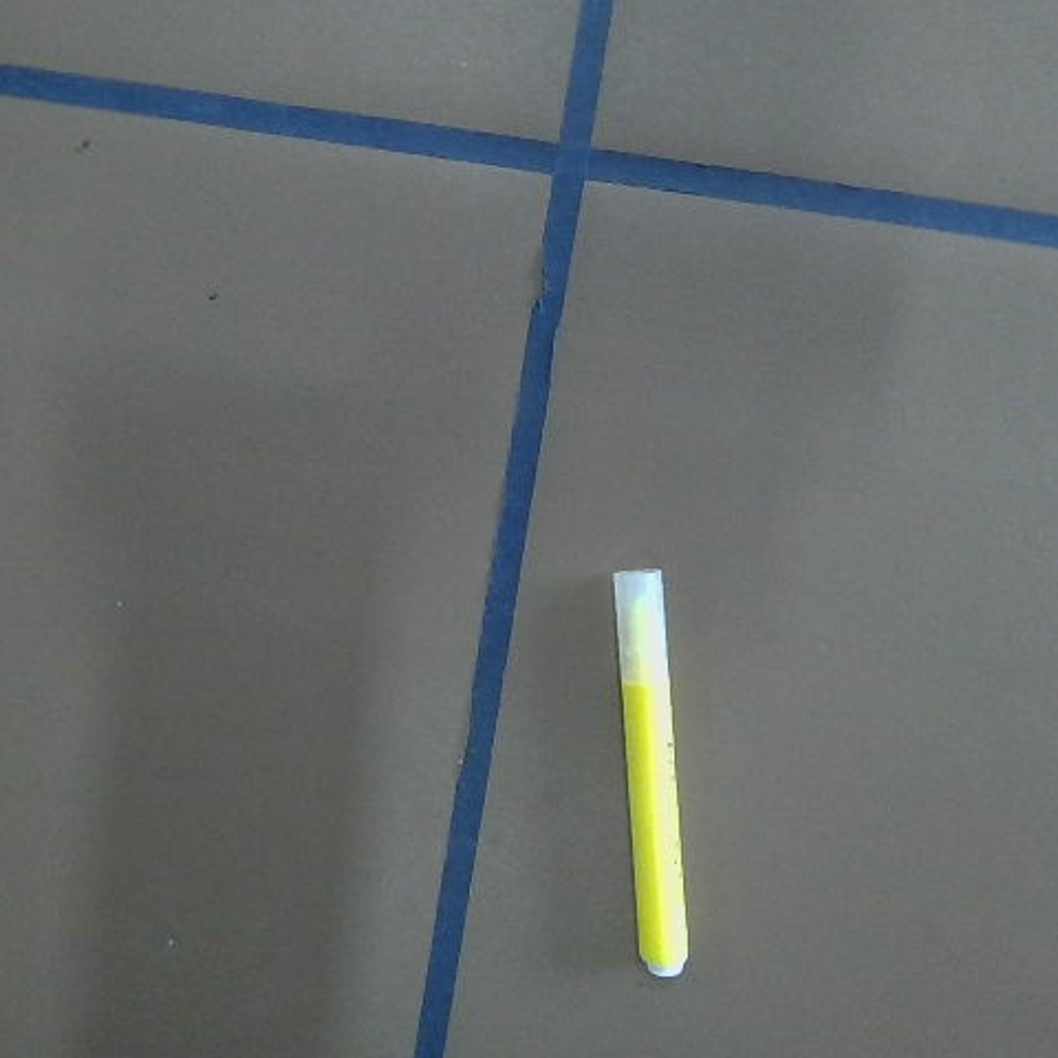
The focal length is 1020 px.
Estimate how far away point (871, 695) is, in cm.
33.6
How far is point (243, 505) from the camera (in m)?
0.339
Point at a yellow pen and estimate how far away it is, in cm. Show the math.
Location: (640, 600)
Opposite edges: (637, 572), (665, 975)
Span in pixels = sqrt((665 - 637)^2 + (975 - 572)^2) = 404 px
Physical span ≈ 13.2 cm
Depth = focal length * physical span / span in pixels = 1020 * 13.2 / 404 = 33.3 cm
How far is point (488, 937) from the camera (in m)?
0.344
